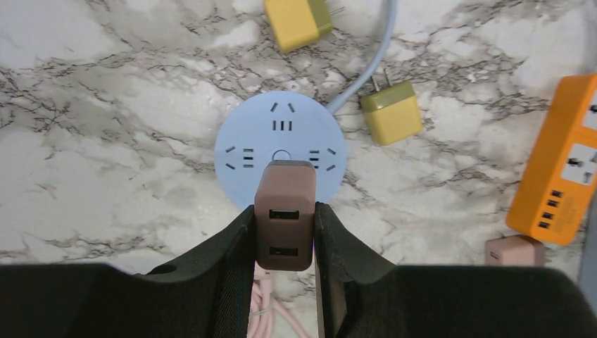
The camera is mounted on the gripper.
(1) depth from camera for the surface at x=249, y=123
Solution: Approx. 24.0 cm
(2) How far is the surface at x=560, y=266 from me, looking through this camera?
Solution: Approx. 33.3 cm
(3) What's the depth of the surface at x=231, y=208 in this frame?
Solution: Approx. 28.1 cm
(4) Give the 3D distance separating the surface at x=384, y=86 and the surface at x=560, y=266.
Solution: Approx. 28.3 cm
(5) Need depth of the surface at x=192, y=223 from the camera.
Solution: Approx. 27.9 cm
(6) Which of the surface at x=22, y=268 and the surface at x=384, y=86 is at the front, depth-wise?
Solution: The surface at x=22, y=268
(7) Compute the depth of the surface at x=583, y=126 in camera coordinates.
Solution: Approx. 27.1 cm
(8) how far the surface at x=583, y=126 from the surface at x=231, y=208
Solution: Approx. 32.6 cm
